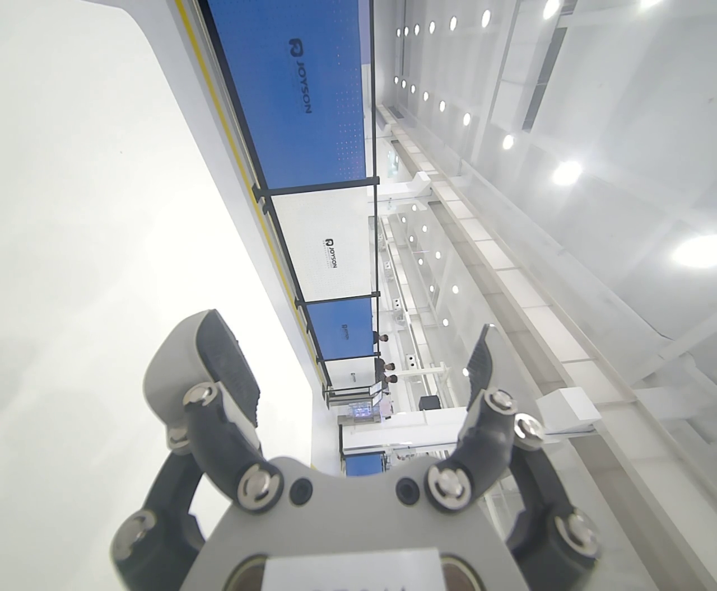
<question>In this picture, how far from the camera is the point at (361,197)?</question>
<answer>Estimated at 211.2 cm.</answer>
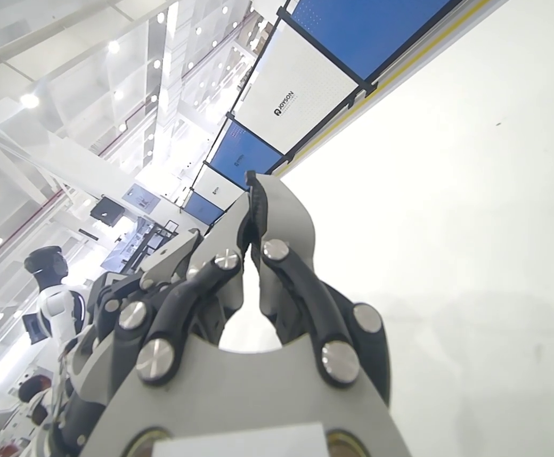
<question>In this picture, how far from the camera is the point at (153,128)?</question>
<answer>Estimated at 763.4 cm.</answer>
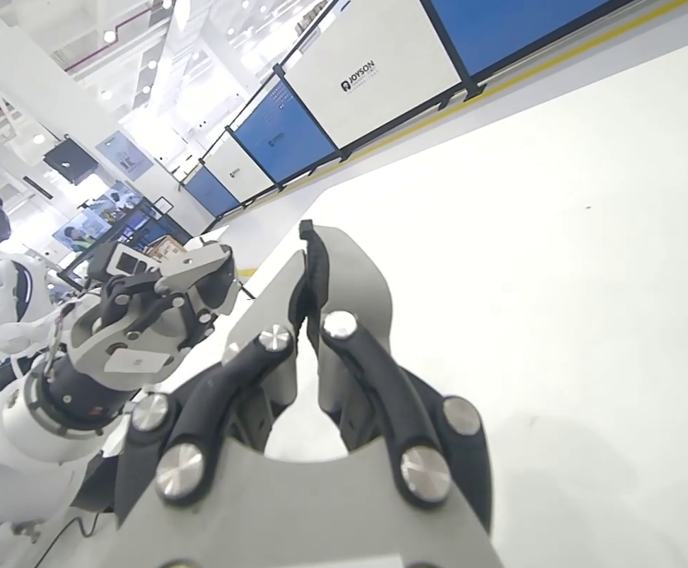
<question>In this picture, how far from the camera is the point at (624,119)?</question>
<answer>Estimated at 30.6 cm.</answer>
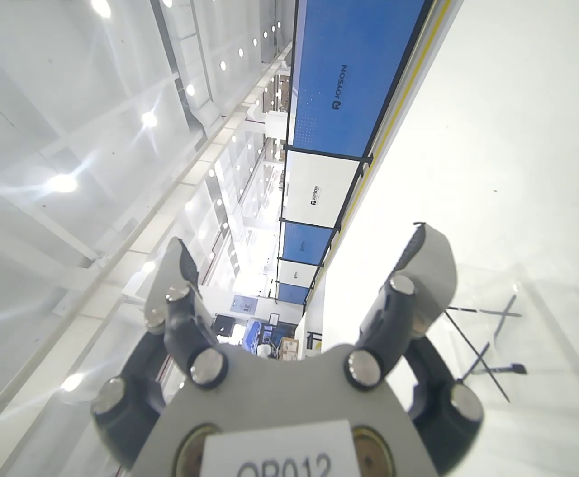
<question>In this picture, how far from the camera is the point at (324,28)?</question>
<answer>Estimated at 170.6 cm.</answer>
